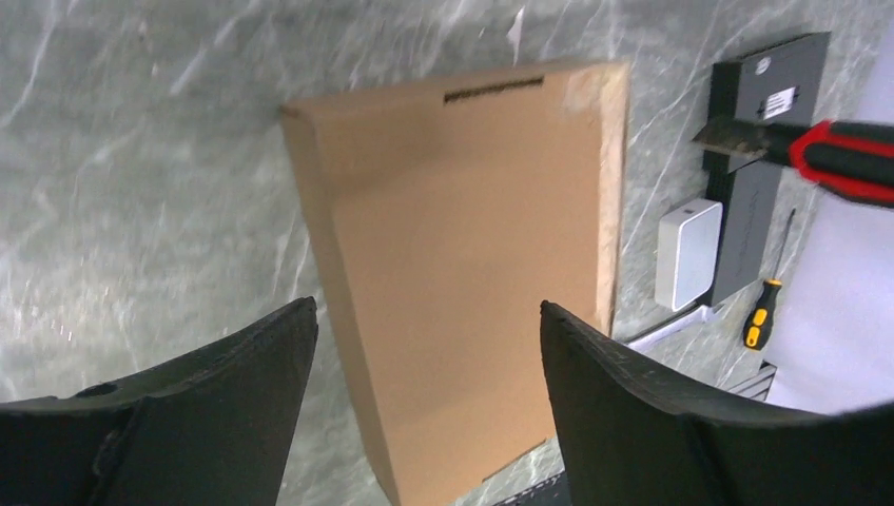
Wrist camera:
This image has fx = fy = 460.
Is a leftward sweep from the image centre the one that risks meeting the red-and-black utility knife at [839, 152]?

no

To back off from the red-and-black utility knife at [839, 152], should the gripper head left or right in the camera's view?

left

